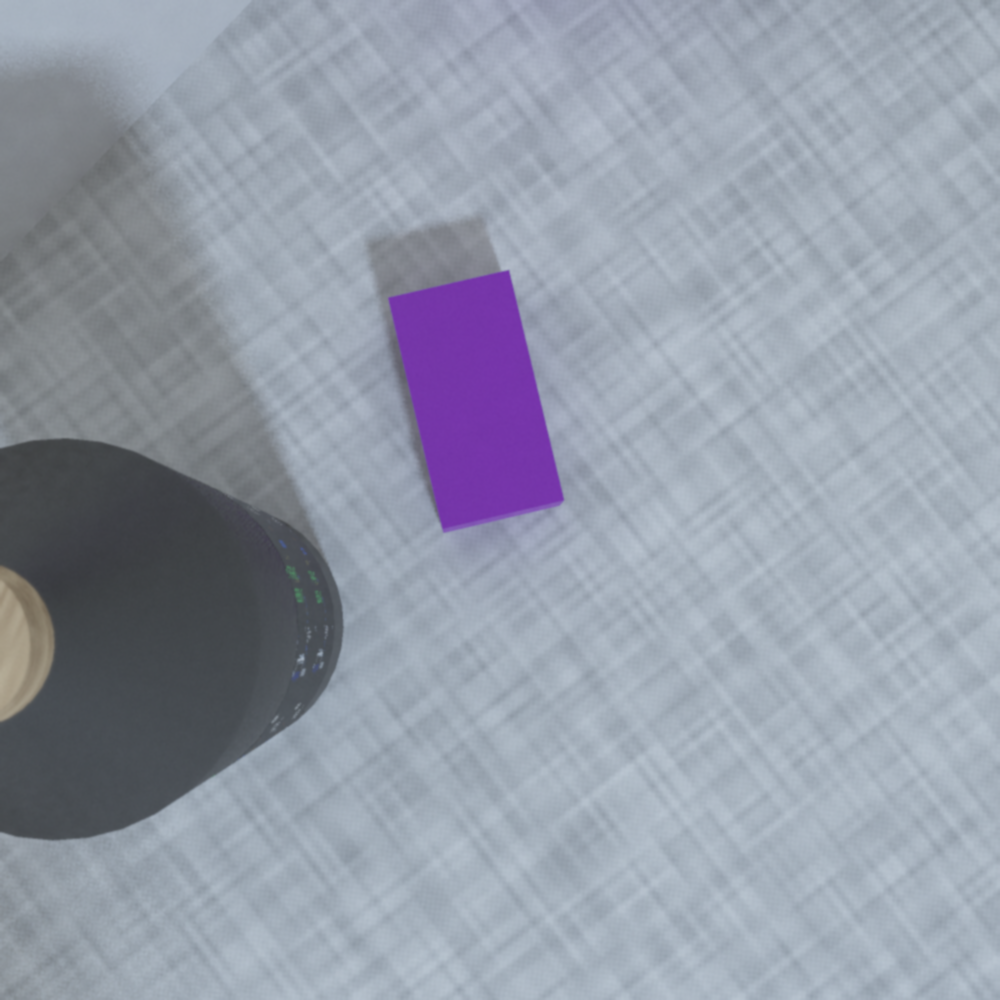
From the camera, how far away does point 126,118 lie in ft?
1.92

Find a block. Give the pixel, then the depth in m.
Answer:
(476, 401), 0.559 m

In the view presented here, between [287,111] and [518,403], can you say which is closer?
[518,403]

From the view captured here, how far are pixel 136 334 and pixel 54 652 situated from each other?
0.32 m

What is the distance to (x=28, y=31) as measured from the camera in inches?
18.82

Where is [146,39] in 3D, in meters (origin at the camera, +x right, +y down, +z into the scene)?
(-0.121, -0.158, 0.549)

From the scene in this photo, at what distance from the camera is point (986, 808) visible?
583 millimetres

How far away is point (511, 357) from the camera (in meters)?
0.56

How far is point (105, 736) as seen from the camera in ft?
1.04

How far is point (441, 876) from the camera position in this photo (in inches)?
22.74

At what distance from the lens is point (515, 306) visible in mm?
561

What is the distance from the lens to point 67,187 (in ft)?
1.93

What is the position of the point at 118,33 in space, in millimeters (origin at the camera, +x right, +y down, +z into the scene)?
(-126, -154, 528)

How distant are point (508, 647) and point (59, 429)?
7.20 inches

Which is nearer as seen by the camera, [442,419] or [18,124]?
[18,124]

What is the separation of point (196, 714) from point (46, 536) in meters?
0.05

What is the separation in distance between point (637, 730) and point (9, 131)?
0.980 ft
